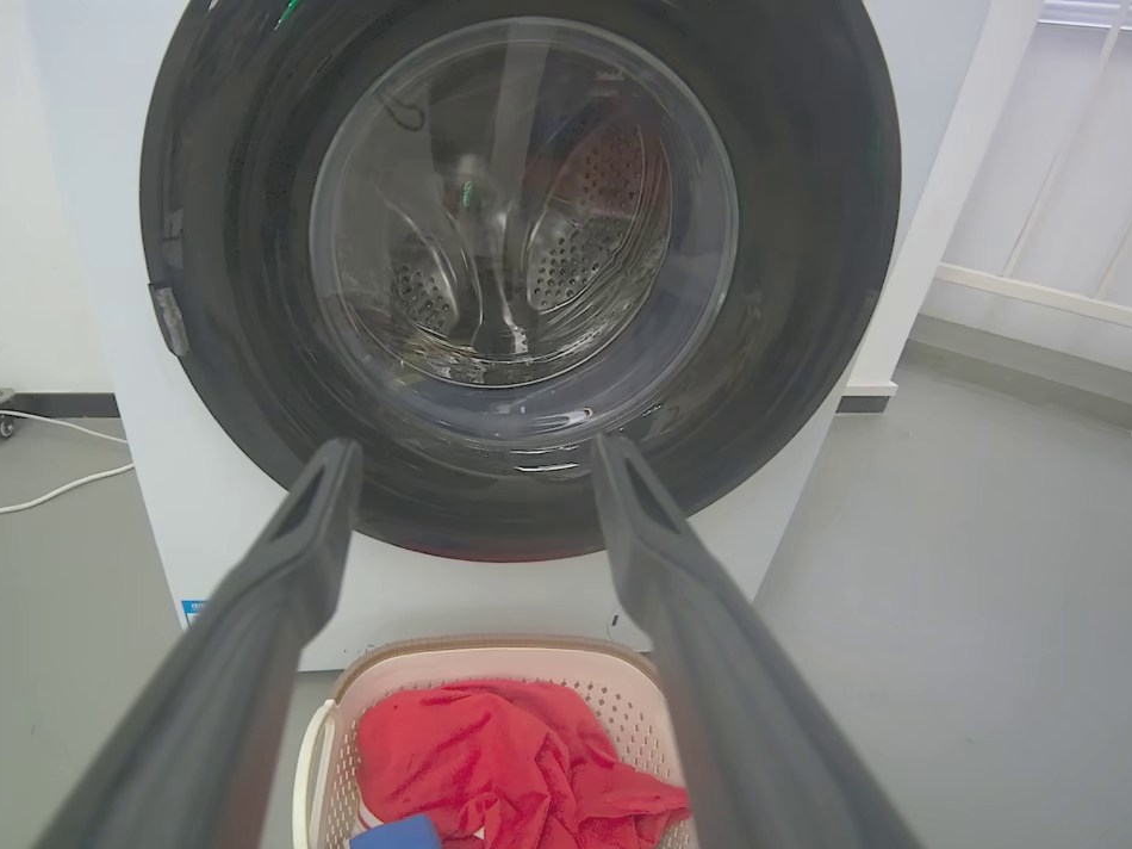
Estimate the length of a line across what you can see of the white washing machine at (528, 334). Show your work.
Real size ≈ 54.1 cm
Endpoints: (98, 334), (860, 334)
Size in pixels = 860 − 98 = 762 px
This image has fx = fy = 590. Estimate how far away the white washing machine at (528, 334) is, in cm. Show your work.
Distance = focal length × real size / size in pixels = 590 × 54.1 / 762 = 41.9 cm
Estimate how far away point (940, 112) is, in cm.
39.8
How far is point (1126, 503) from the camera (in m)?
1.033
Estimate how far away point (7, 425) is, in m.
1.012
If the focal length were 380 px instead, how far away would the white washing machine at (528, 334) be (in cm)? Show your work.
Distance = focal length × real size / size in pixels = 380 × 54.1 / 762 = 27.0 cm
